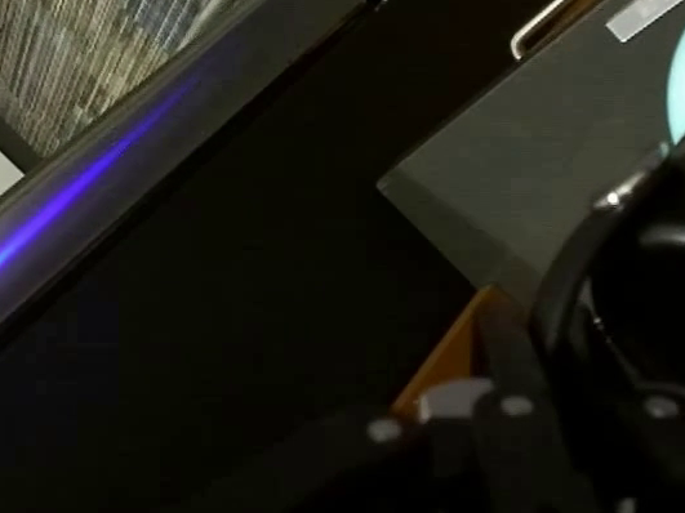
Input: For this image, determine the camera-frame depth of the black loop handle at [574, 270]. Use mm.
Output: Roughly 156 mm from the viewpoint.
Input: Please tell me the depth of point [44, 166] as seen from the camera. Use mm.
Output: Looks like 677 mm.
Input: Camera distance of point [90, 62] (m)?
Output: It's 2.52 m away.
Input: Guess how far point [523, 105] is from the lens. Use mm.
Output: I'd say 588 mm.
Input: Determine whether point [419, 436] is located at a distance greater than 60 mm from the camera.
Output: Yes
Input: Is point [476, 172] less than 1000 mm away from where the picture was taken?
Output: Yes
